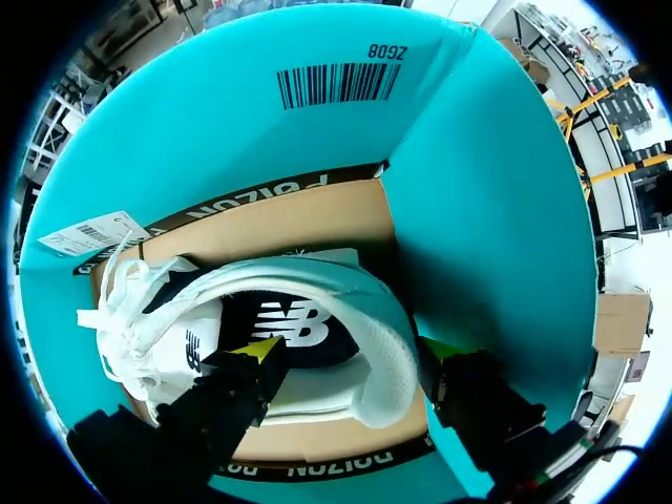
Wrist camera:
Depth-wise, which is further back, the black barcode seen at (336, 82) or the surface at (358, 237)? The surface at (358, 237).
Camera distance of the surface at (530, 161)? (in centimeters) 4.2 cm.
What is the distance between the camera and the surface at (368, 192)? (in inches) 7.0 in.
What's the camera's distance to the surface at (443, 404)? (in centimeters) 6.5 cm.
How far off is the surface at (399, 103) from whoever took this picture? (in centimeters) 7.8 cm.
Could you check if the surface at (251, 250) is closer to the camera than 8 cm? No.
